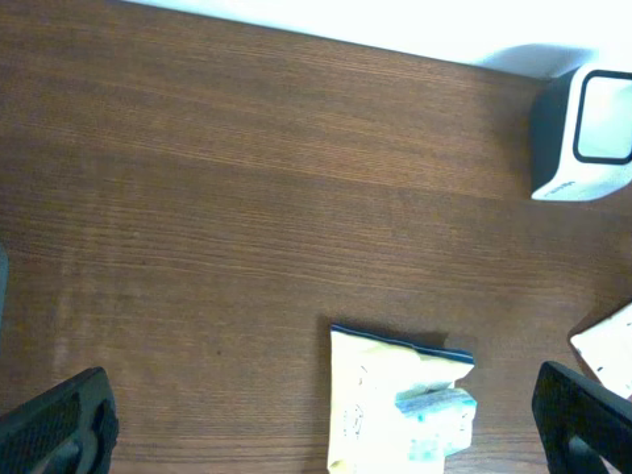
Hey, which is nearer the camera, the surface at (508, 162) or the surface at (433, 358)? The surface at (433, 358) is closest.
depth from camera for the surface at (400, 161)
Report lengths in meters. The depth is 0.440 m.
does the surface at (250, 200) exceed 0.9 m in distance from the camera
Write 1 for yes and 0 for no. 0
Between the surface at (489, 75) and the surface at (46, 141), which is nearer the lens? The surface at (46, 141) sits closer.
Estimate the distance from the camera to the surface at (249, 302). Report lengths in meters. Somewhere near 0.395 m.
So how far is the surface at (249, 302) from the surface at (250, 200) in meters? It's about 0.095 m.
